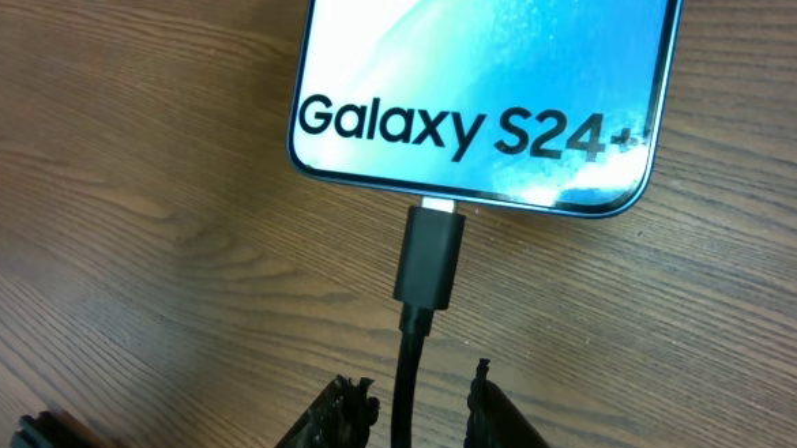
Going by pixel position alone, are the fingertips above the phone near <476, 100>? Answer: No.
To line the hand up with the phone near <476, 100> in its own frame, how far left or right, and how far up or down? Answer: Go 1.1 centimeters to the right and 6.0 centimeters up.
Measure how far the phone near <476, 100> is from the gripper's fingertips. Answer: The phone near <476, 100> is 6.5 centimeters away.
